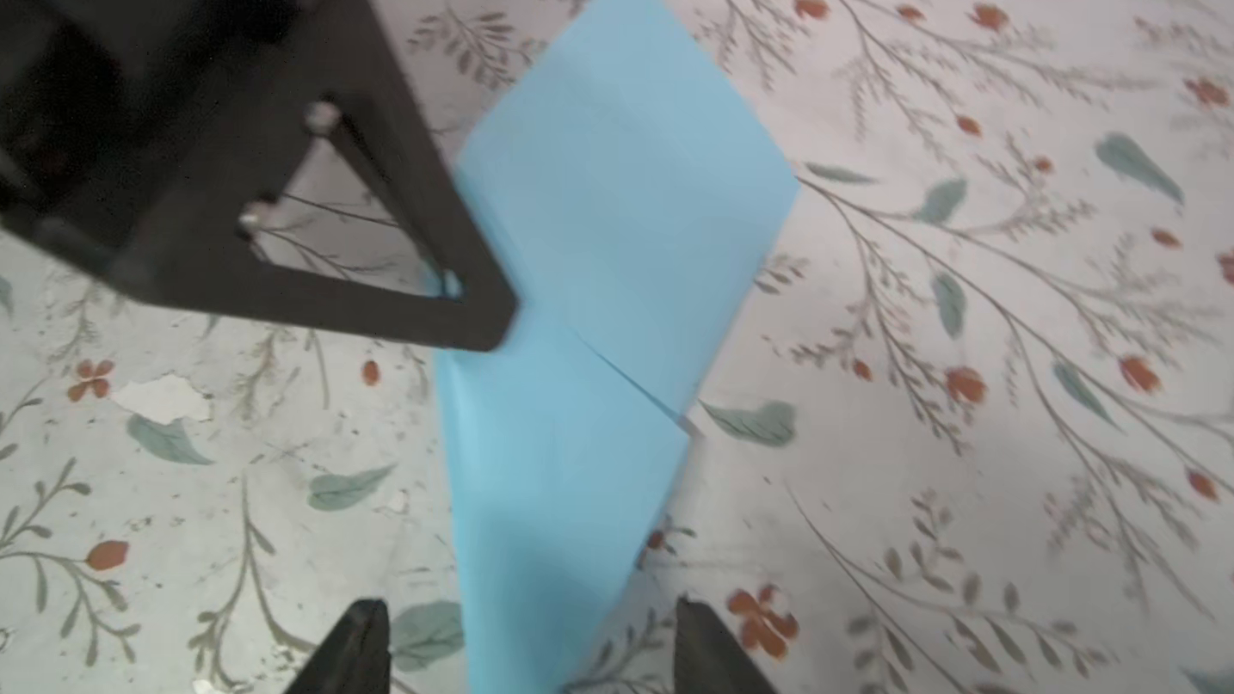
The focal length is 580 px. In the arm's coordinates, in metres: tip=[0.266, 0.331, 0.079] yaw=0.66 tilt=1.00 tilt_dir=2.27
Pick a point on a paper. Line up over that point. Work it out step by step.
Paper: at (625, 181)
Where the gripper would land: (540, 645)
Error right in the picture ≈ 0.029 m
Error up in the picture ≈ 0.113 m
Picture right, in the arm's axes = (cos(yaw), sin(yaw)) = (cos(0.66), sin(0.66)) = (0.790, 0.613)
Picture up, in the arm's axes = (-sin(yaw), cos(yaw)) = (-0.613, 0.790)
Move = error right × picture right + error up × picture up = 0.029 × (0.790, 0.613) + 0.113 × (-0.613, 0.790) = (-0.046, 0.107) m
New position = tip + move = (0.266, 0.331) + (-0.046, 0.107) = (0.220, 0.438) m
Distance to move = √((-0.046)² + 0.107²) = 0.116 m
Lined up before moving (within 0.02 m)? 0.116 ≥ 0.02, so no
